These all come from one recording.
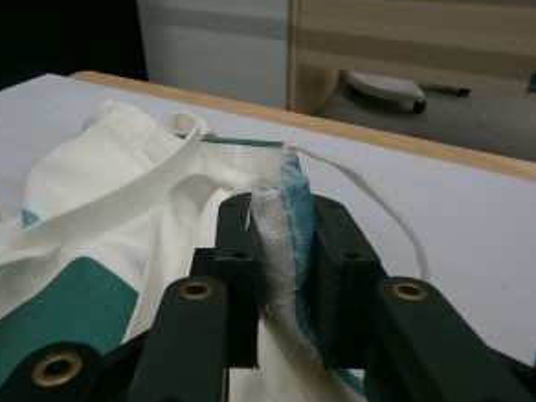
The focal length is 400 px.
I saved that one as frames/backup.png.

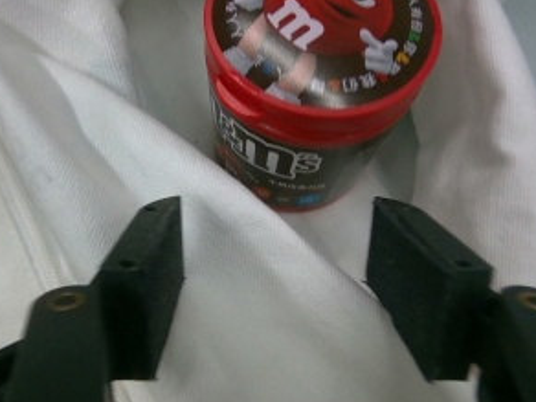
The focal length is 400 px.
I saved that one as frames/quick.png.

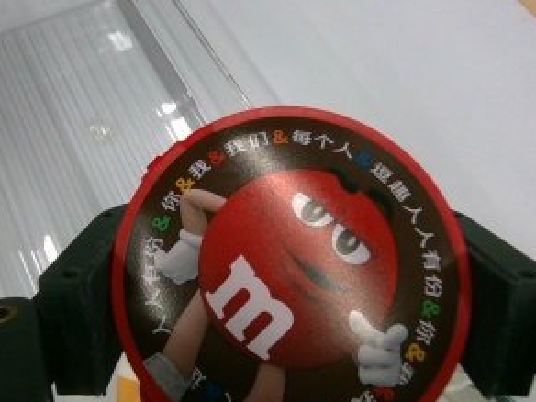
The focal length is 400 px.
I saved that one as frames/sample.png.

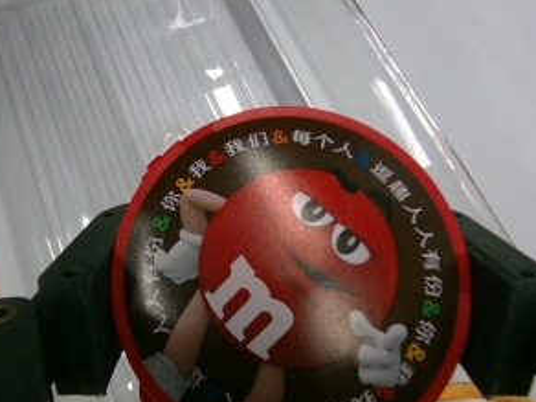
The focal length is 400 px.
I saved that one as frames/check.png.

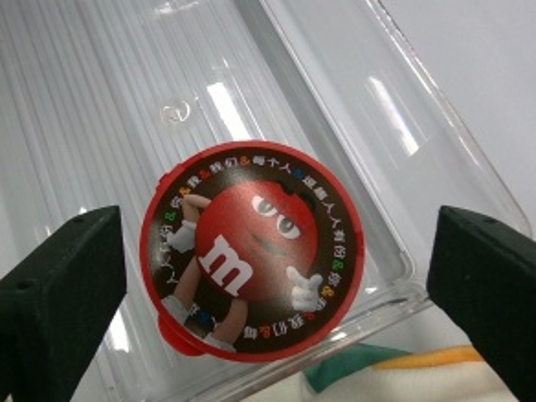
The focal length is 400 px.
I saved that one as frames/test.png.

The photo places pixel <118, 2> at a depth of 0.23 m.
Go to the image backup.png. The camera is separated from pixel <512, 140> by 1.68 m.
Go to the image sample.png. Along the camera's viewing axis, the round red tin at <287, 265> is 0.07 m out.
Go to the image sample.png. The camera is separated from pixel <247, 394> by 0.07 m.
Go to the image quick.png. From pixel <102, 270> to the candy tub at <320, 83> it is 0.07 m.
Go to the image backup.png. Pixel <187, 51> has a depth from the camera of 1.67 m.
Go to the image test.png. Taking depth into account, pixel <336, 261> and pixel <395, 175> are 0.11 m apart.
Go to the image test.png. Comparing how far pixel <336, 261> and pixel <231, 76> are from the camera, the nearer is pixel <336, 261>.
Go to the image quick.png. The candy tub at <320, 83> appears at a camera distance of 0.10 m.
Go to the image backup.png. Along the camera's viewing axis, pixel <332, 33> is 1.45 m out.
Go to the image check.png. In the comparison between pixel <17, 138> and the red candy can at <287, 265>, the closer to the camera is the red candy can at <287, 265>.
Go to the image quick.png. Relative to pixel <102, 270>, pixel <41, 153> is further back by 0.02 m.
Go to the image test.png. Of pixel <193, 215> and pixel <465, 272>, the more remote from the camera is pixel <193, 215>.
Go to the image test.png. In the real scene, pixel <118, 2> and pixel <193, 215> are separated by 0.18 m, point to point.
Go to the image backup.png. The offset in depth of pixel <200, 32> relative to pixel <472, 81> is 0.27 m.
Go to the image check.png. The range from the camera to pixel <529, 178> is 0.22 m.
